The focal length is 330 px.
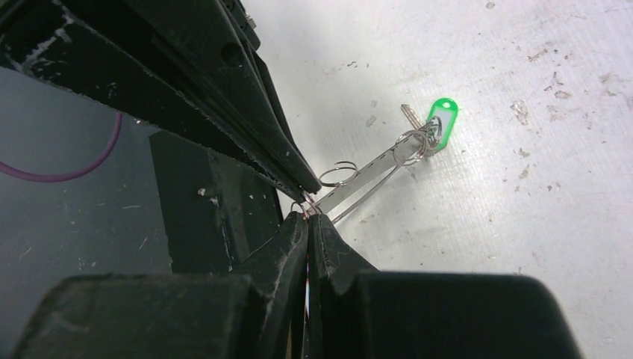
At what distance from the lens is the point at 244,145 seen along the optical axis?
13.5 cm

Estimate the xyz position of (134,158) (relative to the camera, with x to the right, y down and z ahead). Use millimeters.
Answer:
(-214, -24, 384)

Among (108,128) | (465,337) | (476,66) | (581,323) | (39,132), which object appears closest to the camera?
(465,337)

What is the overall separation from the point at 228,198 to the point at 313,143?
10.6cm

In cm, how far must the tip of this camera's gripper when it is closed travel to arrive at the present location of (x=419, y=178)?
16.5

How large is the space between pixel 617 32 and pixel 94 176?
21.49 inches

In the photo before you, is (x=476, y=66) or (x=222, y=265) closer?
(x=476, y=66)

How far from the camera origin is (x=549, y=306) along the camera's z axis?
3.2 cm

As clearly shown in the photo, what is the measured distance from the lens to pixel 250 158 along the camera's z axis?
0.456 feet

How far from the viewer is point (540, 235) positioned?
9.84 inches

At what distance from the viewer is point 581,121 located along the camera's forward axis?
0.252m

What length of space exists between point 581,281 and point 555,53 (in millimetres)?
181

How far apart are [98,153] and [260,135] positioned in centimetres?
36.6

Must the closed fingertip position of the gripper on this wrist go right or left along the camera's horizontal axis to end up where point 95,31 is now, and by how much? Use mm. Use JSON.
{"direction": "left", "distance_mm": 56}

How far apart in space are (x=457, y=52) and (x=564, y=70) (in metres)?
0.084

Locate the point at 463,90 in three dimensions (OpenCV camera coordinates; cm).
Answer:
(13.1, -7.8, 28.3)

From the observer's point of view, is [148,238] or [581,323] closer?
[581,323]

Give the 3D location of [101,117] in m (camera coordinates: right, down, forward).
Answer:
(-0.271, -0.078, 0.410)

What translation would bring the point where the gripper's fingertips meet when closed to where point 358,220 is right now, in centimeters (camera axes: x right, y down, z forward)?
(4.3, 1.9, 14.5)

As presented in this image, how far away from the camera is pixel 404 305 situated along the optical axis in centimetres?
3.2

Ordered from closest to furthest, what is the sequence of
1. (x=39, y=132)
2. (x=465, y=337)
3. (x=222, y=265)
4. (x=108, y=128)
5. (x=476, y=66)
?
(x=465, y=337) → (x=476, y=66) → (x=222, y=265) → (x=108, y=128) → (x=39, y=132)

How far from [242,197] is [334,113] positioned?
0.126m

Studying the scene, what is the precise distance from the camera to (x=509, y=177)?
0.860 ft

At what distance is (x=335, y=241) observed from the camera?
104 millimetres

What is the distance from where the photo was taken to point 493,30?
28.1 centimetres

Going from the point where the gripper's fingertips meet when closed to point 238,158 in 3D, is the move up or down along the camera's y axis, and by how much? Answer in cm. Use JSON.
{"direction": "up", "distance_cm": 2.7}

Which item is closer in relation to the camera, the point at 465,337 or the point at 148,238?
the point at 465,337
